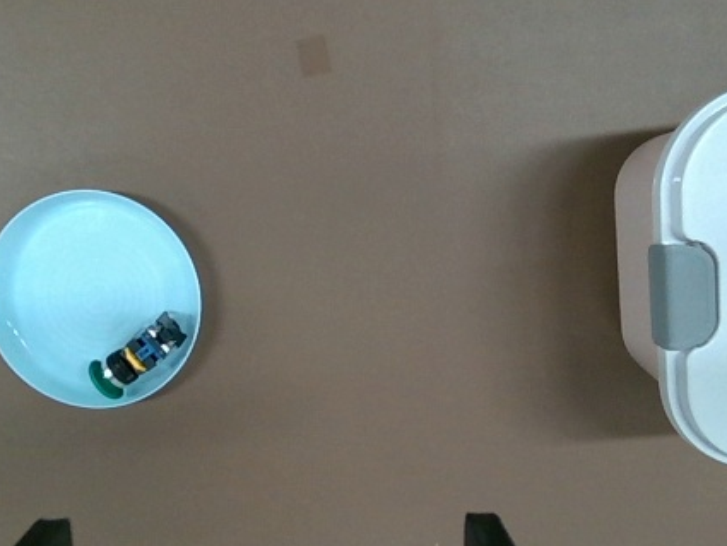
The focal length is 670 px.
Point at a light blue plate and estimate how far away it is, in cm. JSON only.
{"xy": [82, 271], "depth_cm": 56.1}
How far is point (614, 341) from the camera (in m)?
0.550
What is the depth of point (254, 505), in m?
0.588
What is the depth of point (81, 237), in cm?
55.6
